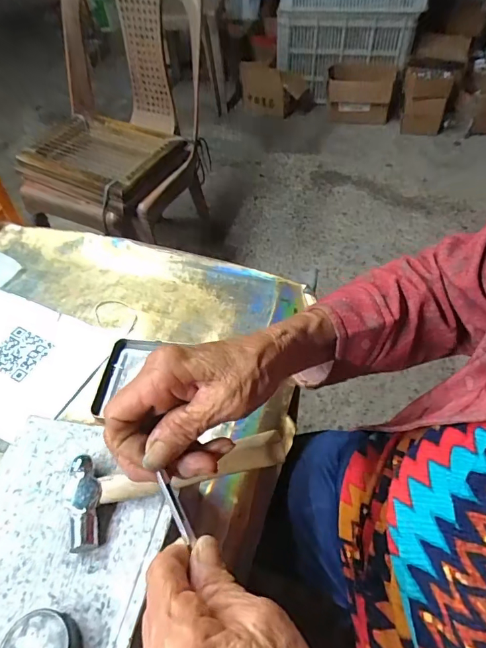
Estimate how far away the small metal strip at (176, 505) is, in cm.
23.0
